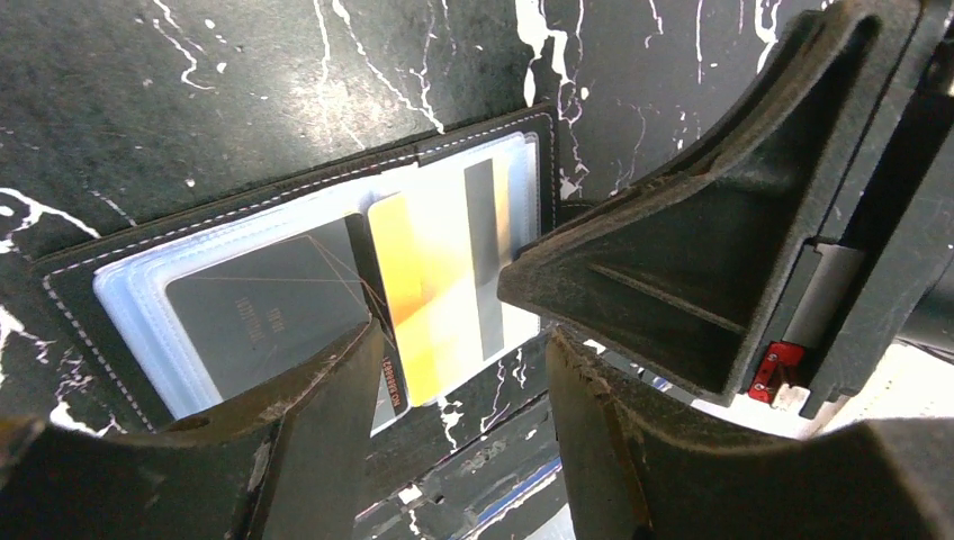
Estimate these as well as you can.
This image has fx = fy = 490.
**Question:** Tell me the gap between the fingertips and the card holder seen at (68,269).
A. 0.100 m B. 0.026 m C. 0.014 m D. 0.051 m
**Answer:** A

